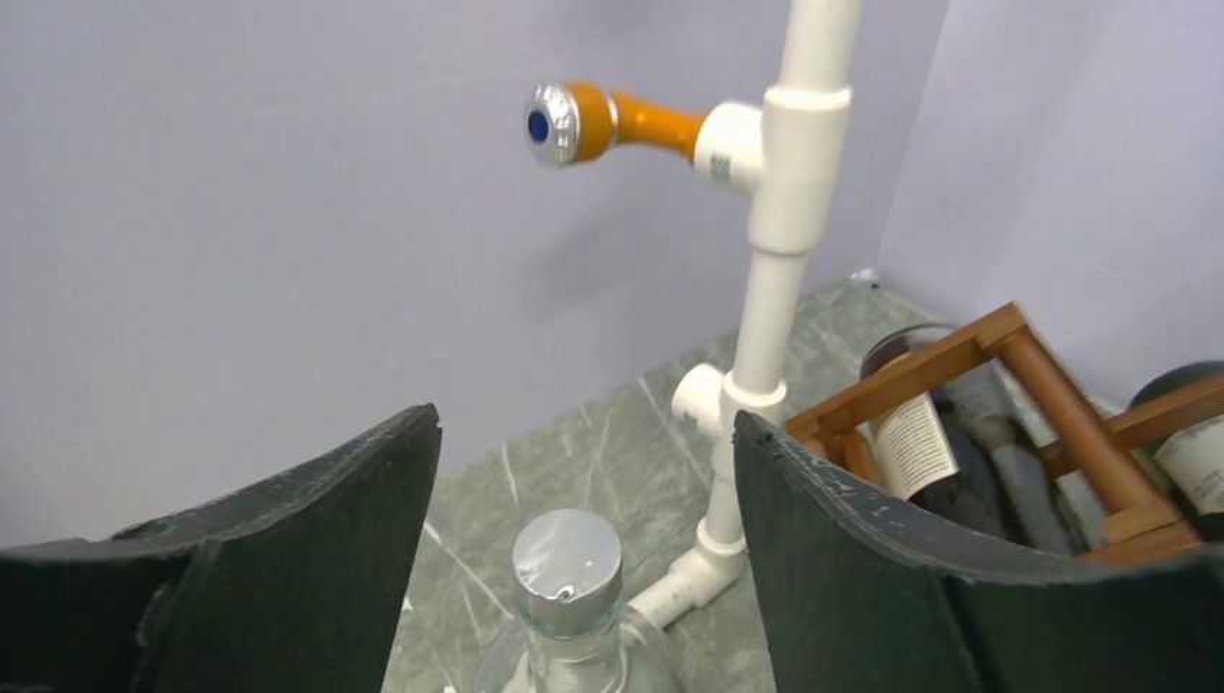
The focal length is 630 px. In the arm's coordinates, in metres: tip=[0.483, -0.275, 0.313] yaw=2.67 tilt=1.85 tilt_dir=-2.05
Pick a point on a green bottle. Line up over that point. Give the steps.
Green bottle: pixel (1187, 455)
Where the gripper would land: (592, 559)
Error right in the picture: about 0.301 m
Error up in the picture: about 0.120 m
Picture right, in the arm's axes = (cos(yaw), sin(yaw)) = (cos(2.67), sin(2.67)) = (-0.891, 0.454)
Picture up, in the arm's axes = (-sin(yaw), cos(yaw)) = (-0.454, -0.891)
Move = error right * picture right + error up * picture up = 0.301 * (-0.891, 0.454) + 0.120 * (-0.454, -0.891) = (-0.323, 0.030) m
New position = tip + move = (0.483, -0.275) + (-0.323, 0.030) = (0.160, -0.245) m
Distance to move = sqrt((-0.323)^2 + 0.030^2) = 0.324 m
Lined up before the move (within 0.02 m)? 0.324 >= 0.02, so no
